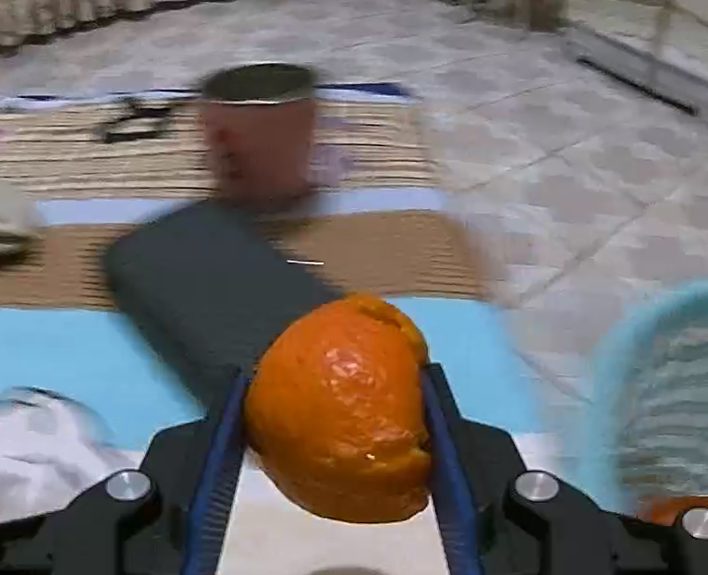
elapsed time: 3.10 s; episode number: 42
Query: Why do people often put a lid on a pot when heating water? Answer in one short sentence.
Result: A lid keeps the heat in, so the water boils sooner.
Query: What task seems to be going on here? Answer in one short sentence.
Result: The gripper is holding an orange fruit, probably to move it somewhere else.
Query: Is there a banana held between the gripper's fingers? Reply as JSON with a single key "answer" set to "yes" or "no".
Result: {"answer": "no"}
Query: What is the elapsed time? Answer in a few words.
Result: 3.10 s
Query: Estimate how far from the lens the dark case at pixel column 199, row 299 is. A rough figure will do.
Result: 25 centimetres
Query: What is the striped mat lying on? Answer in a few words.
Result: The tiled floor
Query: Tell me the distance between the camera and pixel column 409, row 465. A rough figure will do.
Result: 10 centimetres
